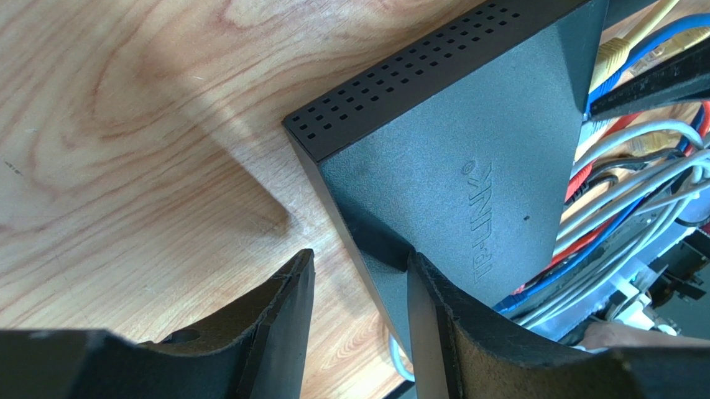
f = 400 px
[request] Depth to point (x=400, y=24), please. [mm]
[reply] 116 millimeters
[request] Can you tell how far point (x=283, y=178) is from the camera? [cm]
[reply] 13.1 centimeters
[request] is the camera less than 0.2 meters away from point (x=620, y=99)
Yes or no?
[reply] Yes
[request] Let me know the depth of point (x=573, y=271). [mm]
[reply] 467 millimeters
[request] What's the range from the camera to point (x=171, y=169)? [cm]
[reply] 10.7 centimeters
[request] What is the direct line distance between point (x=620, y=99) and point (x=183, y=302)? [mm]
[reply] 170 millimeters
